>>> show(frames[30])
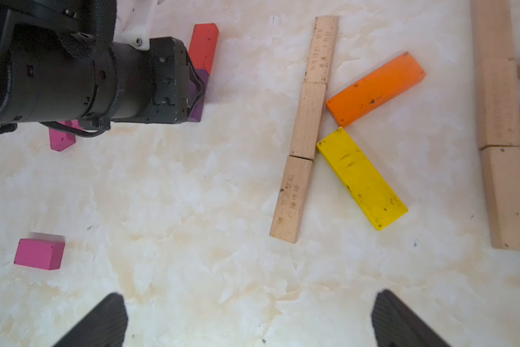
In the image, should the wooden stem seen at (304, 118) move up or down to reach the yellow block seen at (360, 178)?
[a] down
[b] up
[a]
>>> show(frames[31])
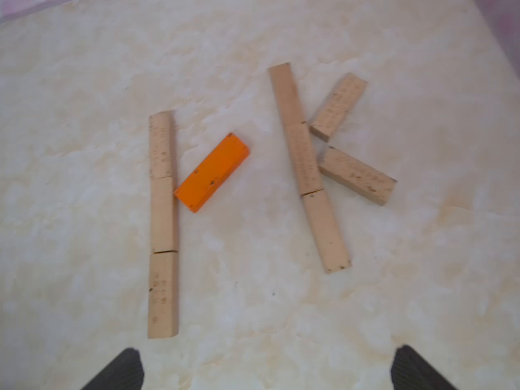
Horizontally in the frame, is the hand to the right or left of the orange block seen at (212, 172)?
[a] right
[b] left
[a]
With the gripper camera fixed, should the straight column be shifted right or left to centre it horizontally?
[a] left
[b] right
[b]
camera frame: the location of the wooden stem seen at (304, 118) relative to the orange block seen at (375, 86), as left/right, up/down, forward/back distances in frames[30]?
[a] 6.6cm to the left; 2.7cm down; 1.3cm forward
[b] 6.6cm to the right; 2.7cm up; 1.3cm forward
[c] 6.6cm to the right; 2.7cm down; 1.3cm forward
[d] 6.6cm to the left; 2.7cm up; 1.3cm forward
[a]
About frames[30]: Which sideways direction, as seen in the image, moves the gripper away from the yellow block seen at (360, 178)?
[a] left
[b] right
[a]
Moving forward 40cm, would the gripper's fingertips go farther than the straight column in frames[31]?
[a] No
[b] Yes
[b]
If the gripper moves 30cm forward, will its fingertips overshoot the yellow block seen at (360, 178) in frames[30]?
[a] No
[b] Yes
[b]
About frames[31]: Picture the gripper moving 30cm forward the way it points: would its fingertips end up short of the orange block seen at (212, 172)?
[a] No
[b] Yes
[a]
